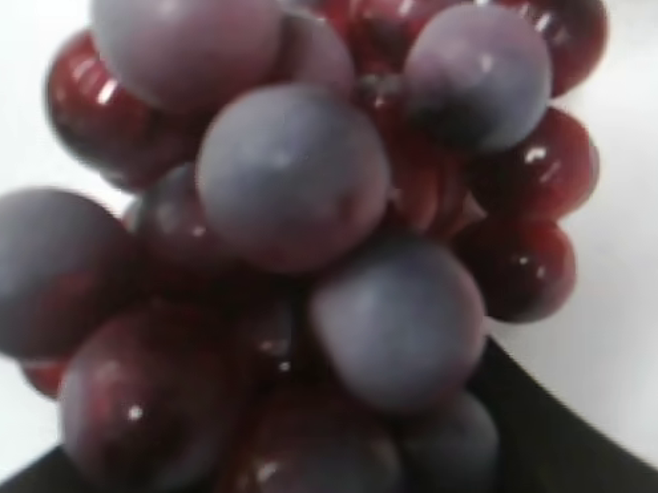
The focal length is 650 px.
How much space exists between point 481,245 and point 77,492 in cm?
6.8

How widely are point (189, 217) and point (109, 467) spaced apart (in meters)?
0.028

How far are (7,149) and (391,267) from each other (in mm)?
97

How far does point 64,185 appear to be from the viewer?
5.29 inches

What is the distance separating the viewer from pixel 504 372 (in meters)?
0.093

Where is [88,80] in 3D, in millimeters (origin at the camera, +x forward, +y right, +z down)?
(78, -29, -20)

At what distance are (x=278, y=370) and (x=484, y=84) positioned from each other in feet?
0.140

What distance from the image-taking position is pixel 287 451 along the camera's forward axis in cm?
6.9

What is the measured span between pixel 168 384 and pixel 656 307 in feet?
0.304

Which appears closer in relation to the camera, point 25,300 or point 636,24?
point 25,300

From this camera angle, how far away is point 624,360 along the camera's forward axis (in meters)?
0.121

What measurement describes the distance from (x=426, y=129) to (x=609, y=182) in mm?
51

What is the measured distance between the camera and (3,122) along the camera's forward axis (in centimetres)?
13.2

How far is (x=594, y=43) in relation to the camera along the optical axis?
99 mm

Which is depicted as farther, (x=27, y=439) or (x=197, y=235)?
(x=27, y=439)

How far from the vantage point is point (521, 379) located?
0.092 m

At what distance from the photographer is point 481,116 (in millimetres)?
80

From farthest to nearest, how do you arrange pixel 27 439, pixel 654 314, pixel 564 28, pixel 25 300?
pixel 27 439 > pixel 654 314 > pixel 564 28 > pixel 25 300

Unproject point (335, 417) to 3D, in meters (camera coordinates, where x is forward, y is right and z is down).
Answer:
(0.072, 0.001, 0.019)

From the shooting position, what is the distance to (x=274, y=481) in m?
0.067

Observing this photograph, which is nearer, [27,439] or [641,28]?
[641,28]

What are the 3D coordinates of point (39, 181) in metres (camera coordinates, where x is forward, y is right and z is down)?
(0.134, -0.059, -0.013)

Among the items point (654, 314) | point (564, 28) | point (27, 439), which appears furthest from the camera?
point (27, 439)
